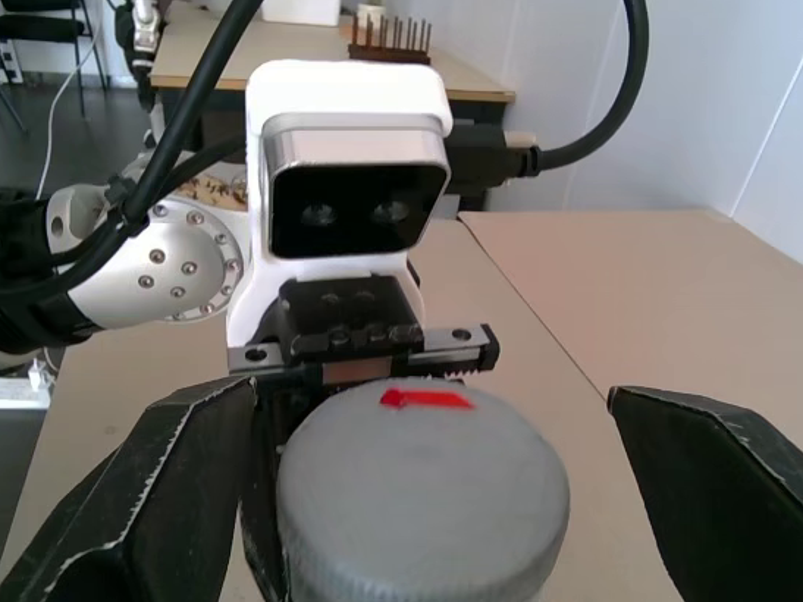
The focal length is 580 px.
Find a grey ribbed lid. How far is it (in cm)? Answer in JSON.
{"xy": [422, 516], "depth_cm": 8.4}
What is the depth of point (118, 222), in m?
0.146
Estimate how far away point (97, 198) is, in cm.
22.6
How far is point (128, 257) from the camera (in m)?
0.218
